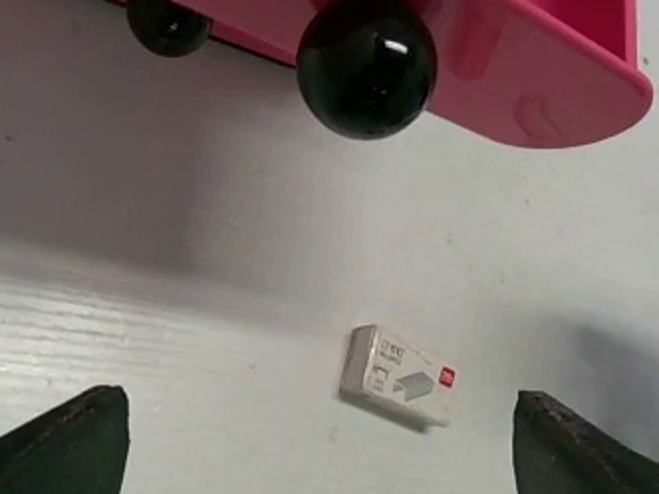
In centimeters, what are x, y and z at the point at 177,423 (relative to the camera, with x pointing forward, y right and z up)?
(29.0, -5.7, -6.7)

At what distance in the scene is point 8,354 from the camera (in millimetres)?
260

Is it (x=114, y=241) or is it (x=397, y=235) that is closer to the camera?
(x=114, y=241)

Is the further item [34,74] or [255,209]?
[255,209]

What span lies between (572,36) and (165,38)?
0.149 metres

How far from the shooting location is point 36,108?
11.17 inches

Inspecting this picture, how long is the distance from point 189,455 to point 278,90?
163 mm

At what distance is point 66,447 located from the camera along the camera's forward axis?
0.117m

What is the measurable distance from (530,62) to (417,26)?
0.037 meters

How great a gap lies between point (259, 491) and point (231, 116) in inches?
6.09

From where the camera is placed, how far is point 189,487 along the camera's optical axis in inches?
11.30

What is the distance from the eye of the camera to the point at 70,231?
0.281m

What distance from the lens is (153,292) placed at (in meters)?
0.295

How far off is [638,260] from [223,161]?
0.302 m

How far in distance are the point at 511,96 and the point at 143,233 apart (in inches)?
6.07

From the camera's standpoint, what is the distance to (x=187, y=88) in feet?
1.059

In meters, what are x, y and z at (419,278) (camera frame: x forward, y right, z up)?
(0.380, 0.044, -0.016)

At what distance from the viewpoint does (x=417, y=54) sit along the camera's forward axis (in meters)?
0.165

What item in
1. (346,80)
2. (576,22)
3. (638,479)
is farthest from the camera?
(576,22)

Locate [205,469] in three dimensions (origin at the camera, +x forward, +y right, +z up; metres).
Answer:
(0.292, -0.047, -0.085)

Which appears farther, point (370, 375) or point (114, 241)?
point (370, 375)

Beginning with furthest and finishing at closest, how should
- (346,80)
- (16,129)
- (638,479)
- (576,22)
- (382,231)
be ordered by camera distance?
(382,231)
(16,129)
(576,22)
(346,80)
(638,479)

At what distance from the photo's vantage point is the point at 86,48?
0.300 m
